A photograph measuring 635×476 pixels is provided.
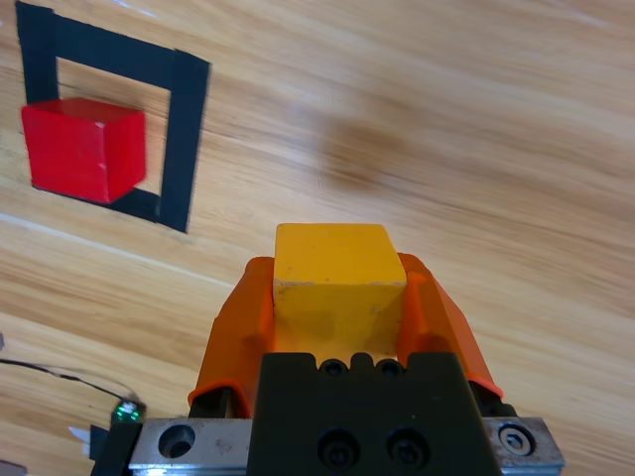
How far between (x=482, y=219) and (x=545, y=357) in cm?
11.4

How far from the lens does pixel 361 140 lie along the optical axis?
20.5cm

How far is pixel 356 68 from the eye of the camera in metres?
0.189

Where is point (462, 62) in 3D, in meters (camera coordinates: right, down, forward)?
(0.069, -0.086, 0.182)

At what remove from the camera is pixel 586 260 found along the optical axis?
0.221 m

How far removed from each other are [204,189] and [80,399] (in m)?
0.243

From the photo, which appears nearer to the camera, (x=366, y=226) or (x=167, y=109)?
(x=366, y=226)

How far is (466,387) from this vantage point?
2.94 inches

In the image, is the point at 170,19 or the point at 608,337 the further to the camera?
the point at 608,337

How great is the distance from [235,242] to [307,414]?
0.184m

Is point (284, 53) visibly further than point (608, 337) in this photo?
No

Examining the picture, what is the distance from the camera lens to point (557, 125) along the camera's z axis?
7.45 inches

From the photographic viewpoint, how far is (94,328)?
0.964ft

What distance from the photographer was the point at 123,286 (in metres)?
0.271

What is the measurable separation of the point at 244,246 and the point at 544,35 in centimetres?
18.9

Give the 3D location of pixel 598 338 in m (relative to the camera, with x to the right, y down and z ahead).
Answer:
(0.179, 0.059, 0.244)

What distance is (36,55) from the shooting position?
0.670 feet
